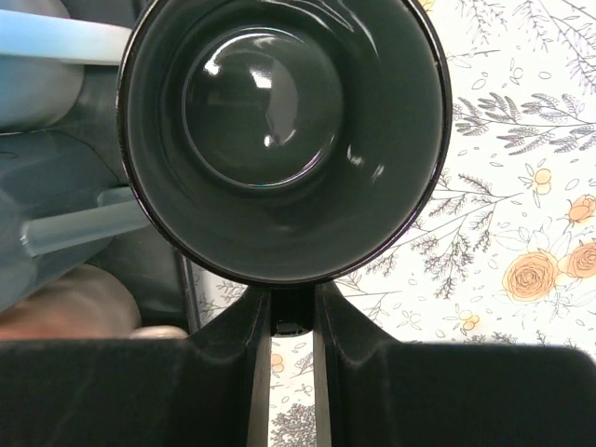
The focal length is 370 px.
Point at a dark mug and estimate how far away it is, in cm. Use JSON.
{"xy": [284, 125], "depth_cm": 15.4}
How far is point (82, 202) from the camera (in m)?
0.181
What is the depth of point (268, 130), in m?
0.153
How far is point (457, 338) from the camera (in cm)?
26.9
